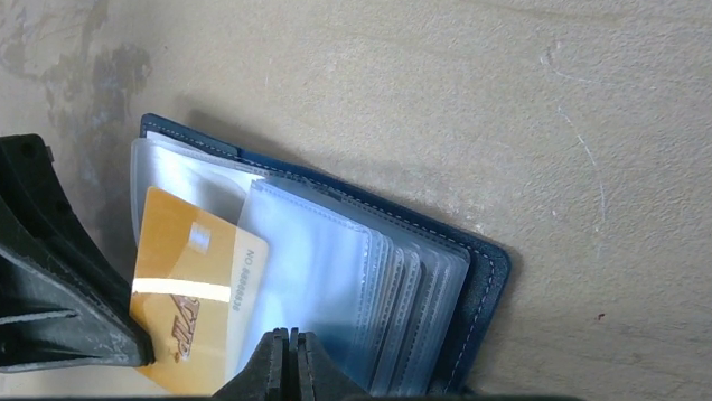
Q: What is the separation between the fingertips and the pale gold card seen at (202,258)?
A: 49mm
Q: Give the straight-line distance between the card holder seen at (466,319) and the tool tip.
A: 51mm
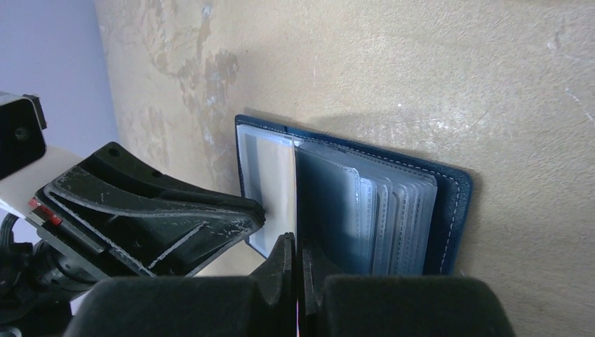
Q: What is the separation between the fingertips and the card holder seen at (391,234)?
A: 49mm
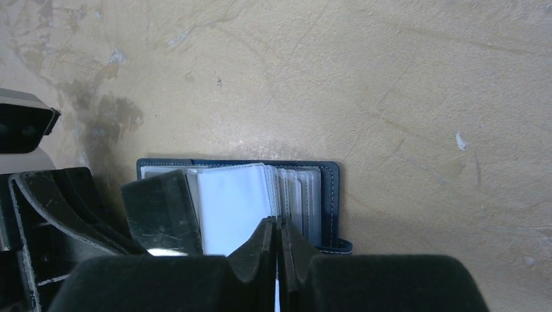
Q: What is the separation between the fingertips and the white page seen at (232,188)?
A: 44mm
